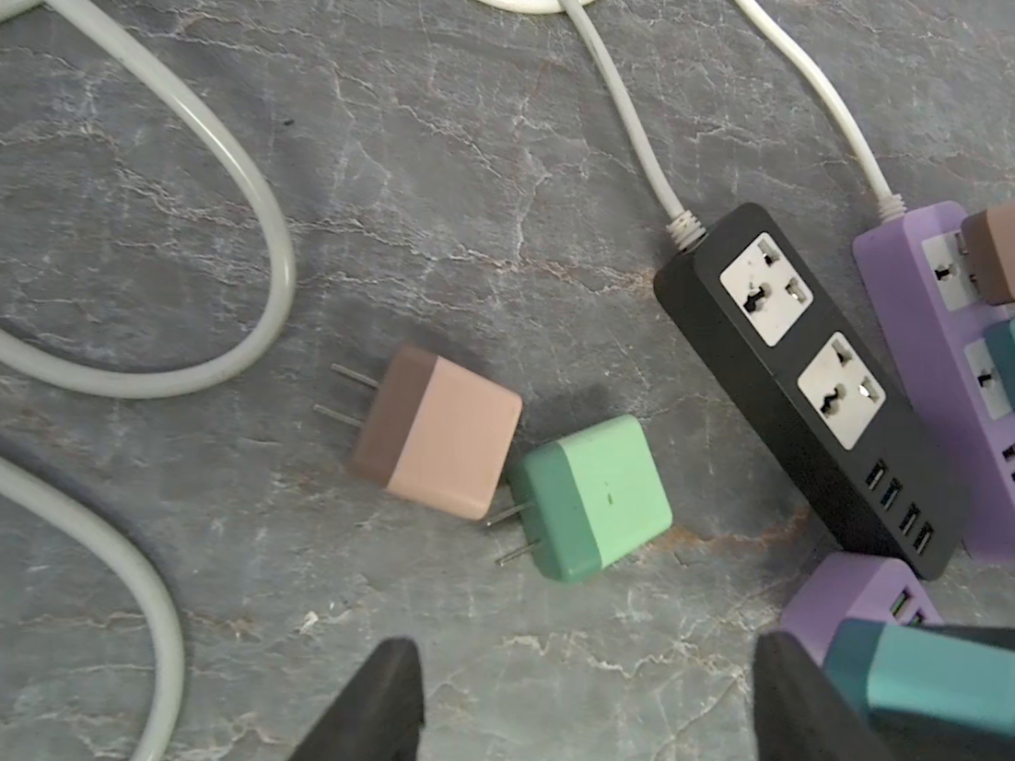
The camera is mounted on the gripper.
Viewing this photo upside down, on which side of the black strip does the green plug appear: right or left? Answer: right
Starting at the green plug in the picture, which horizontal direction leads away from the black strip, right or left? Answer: left
